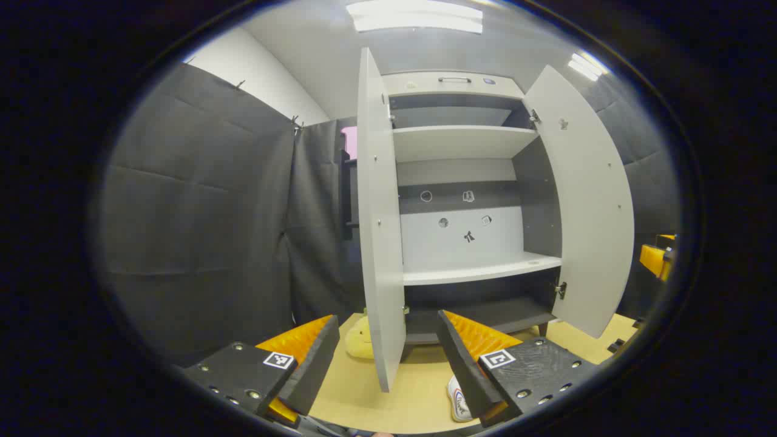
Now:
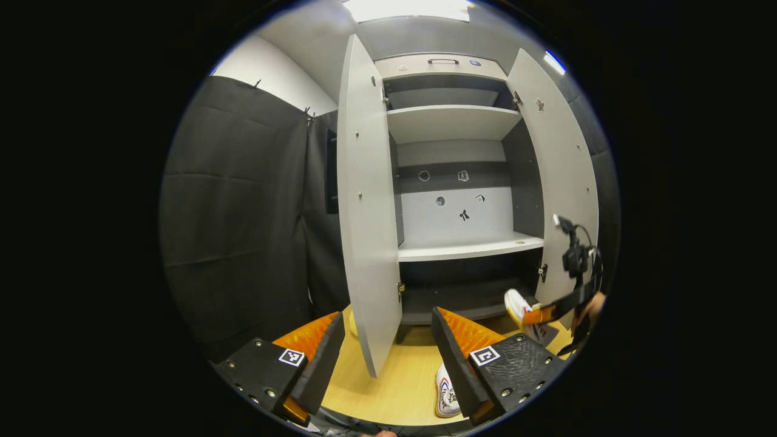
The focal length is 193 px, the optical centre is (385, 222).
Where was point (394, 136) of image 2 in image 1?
[397, 155]
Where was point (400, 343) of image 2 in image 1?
[404, 361]
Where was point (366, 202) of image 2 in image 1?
[384, 229]
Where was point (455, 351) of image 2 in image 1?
on the gripper
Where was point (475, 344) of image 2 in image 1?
on the gripper
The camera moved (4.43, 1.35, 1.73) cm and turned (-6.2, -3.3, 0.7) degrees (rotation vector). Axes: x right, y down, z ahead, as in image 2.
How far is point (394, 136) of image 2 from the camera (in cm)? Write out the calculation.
Same point in image 1: (397, 155)
Lens distortion: too large to triangulate
Depth by eye ≈ 63.3 cm
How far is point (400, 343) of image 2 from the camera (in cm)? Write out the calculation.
Same point in image 1: (404, 361)
Lens distortion: too large to triangulate
Depth by eye ≈ 48.0 cm
